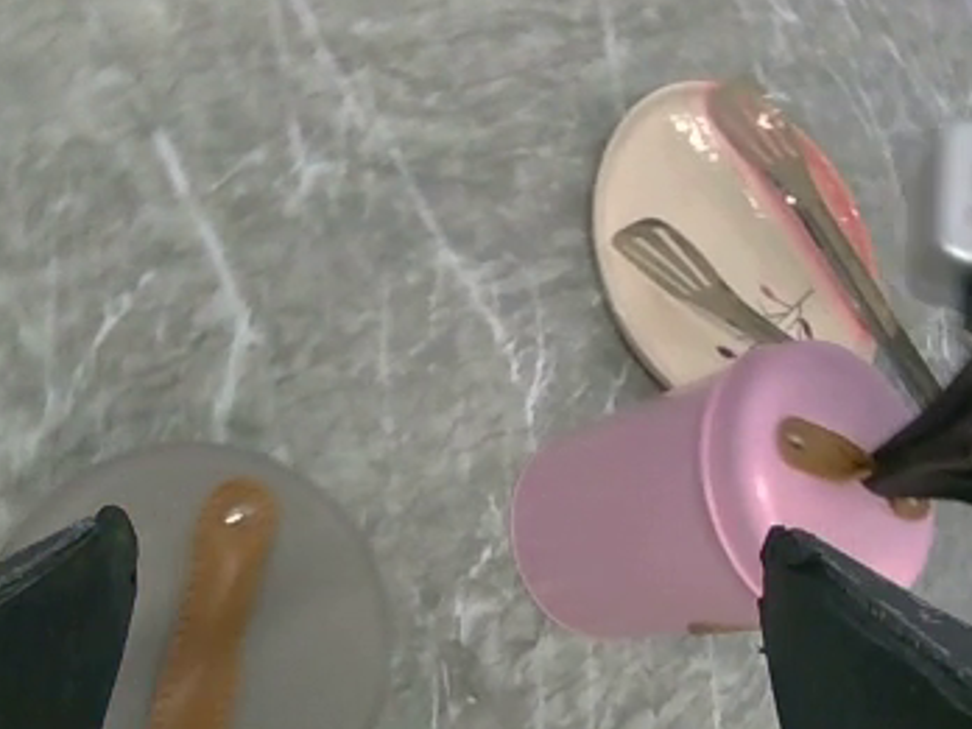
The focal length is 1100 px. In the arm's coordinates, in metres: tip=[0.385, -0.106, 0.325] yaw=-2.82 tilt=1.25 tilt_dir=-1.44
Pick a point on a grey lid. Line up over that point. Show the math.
Grey lid: pixel (319, 629)
Spot straight below the gripper: (189, 643)
Offset right in the picture ~ 0.036 m
Offset up in the picture ~ 0.007 m
Picture right, in the arm's axes = (cos(yaw), sin(yaw)) = (cos(-2.82), sin(-2.82)) = (-0.949, -0.316)
Picture up, in the arm's axes = (-sin(yaw), cos(yaw)) = (0.316, -0.949)
Move = offset right * picture right + offset up * picture up = 0.036 * (-0.949, -0.316) + 0.007 * (0.316, -0.949) = (-0.032, -0.018) m
Target = tip + move = (0.385, -0.106) + (-0.032, -0.018) = (0.353, -0.124) m
Distance to move = sqrt((-0.032)**2 + (-0.018)**2) = 0.037 m
Lined up already (within 0.02 m)? 0.037 >= 0.02, so no
